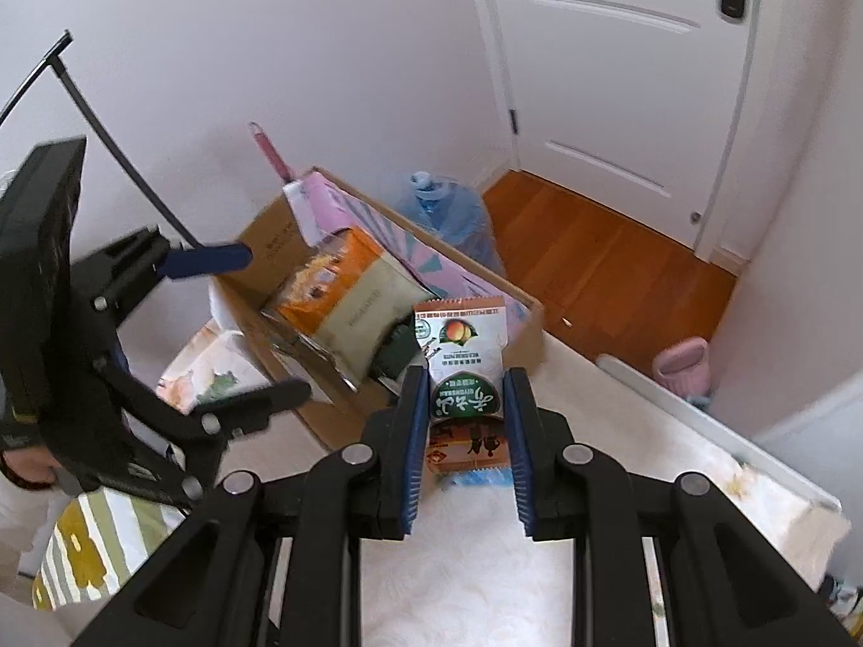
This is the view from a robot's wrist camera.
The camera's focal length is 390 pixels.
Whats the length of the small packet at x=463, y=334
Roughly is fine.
4 cm
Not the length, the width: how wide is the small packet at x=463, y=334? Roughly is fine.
2 cm
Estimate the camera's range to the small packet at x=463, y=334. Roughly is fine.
12 cm
